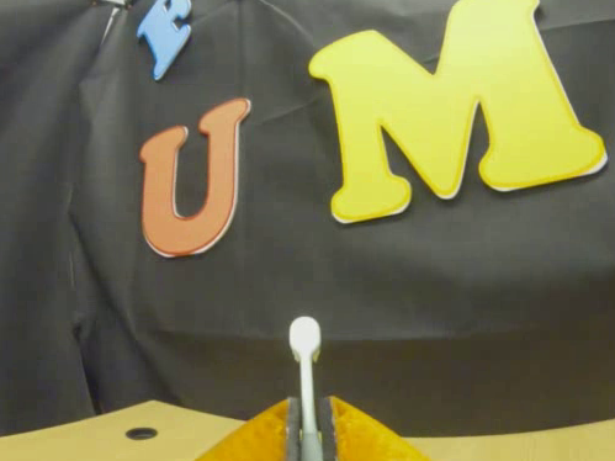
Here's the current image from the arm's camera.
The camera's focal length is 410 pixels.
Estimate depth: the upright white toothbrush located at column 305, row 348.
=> About 163mm from the camera.
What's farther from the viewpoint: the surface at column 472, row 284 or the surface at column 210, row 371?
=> It would be the surface at column 210, row 371.
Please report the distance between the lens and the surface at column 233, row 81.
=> Estimated at 689mm.
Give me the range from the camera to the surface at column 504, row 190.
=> Somewhere near 404mm.
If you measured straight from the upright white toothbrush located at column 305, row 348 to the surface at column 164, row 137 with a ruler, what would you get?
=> Looks like 751mm.
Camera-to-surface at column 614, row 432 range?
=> Its depth is about 306mm.
